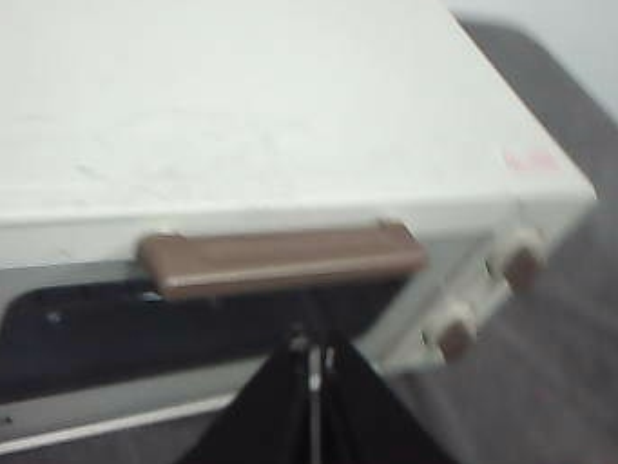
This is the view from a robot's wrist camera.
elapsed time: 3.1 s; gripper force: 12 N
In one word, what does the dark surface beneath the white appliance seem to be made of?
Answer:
Wood
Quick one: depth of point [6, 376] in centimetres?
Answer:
about 36.6 cm
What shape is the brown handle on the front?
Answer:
It is a long, flat bar with slightly rounded corners.
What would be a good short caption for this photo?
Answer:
Blurry close-up of a toy-like oven
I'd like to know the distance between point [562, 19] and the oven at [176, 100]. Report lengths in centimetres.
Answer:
about 101.2 cm
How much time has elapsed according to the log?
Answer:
The elapsed time is 3.1 s.
